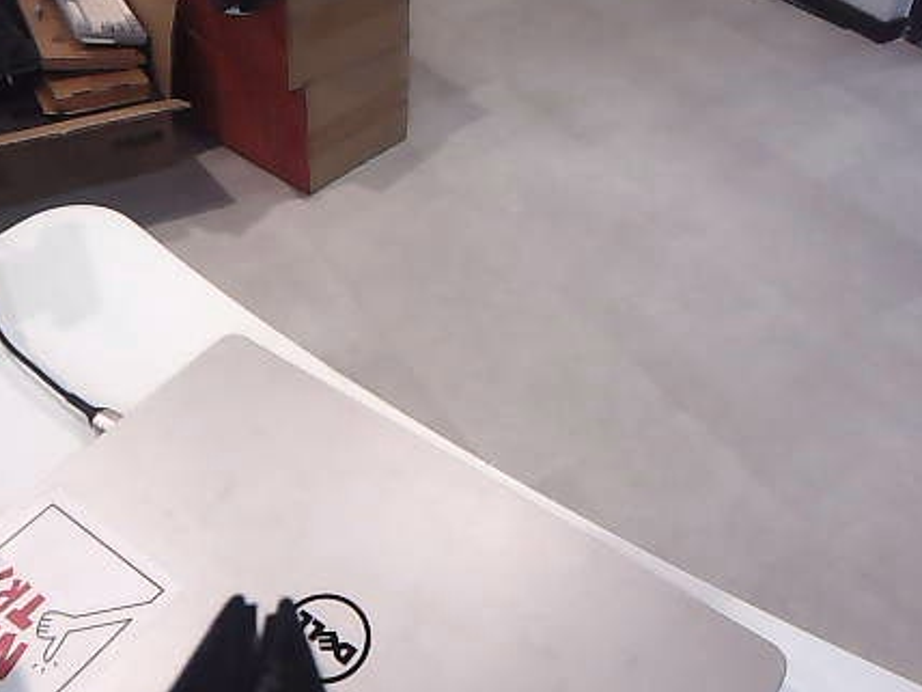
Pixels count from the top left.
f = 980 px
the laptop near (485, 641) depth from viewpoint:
41.9 centimetres
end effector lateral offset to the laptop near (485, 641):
Right by 5.9 centimetres
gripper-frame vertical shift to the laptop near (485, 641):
Down by 27.6 centimetres
